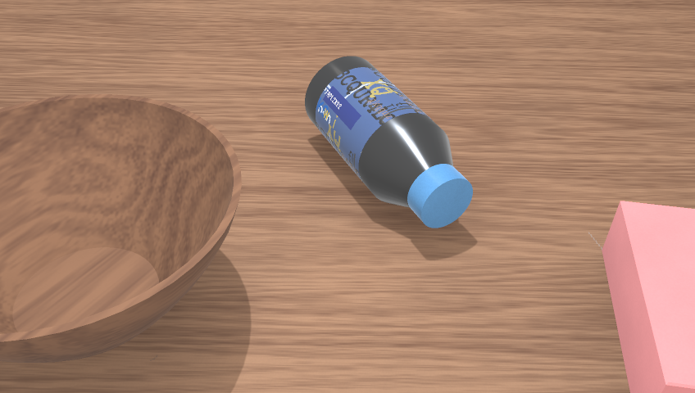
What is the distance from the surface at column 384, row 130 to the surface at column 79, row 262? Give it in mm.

~162 mm

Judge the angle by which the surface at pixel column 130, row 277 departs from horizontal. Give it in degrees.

~0°

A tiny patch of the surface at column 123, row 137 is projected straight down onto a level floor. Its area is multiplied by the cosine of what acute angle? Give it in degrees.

~62°

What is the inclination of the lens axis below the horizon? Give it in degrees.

~40°

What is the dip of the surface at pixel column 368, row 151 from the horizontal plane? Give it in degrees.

~63°

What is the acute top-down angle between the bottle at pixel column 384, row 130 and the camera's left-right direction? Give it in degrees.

~63°

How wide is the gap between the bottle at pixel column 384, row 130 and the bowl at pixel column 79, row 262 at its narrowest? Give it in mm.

~77 mm

